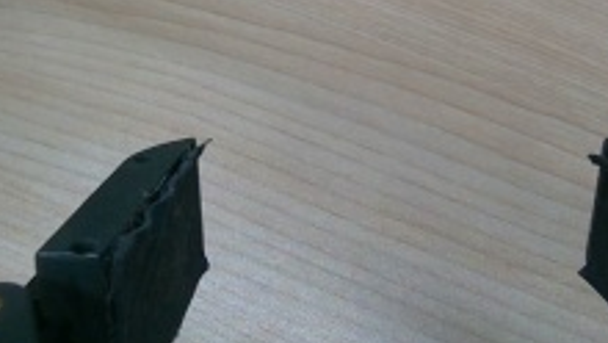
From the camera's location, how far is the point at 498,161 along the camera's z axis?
16.1 cm

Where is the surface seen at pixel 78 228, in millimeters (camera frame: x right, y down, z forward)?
(-26, 6, 71)

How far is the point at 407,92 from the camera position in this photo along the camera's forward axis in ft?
0.570

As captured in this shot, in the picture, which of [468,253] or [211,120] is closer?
[468,253]

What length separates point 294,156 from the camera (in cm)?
16.4

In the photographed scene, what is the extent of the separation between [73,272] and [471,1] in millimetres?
163

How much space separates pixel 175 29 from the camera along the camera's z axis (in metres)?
0.189

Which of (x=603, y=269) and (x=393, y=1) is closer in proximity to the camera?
(x=603, y=269)

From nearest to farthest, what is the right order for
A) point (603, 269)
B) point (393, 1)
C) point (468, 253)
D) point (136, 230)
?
point (136, 230) → point (603, 269) → point (468, 253) → point (393, 1)

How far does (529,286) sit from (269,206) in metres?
0.067

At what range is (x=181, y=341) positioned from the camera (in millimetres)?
141

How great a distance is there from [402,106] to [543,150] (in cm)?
4.1

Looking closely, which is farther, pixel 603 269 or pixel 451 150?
pixel 451 150

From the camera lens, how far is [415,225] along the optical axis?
0.153 meters

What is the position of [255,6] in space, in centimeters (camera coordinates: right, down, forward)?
(-1.5, -5.3, 19.4)

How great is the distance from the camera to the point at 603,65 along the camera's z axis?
0.177 m

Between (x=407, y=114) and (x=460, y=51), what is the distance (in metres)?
0.030

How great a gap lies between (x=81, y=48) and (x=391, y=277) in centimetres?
11.7

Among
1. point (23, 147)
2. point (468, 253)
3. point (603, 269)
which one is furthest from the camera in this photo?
point (23, 147)

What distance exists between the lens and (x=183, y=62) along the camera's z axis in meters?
0.182

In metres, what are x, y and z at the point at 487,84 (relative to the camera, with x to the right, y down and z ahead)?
(0.055, -0.026, 0.174)

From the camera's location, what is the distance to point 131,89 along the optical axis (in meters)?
0.178

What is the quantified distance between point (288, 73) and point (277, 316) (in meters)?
0.073
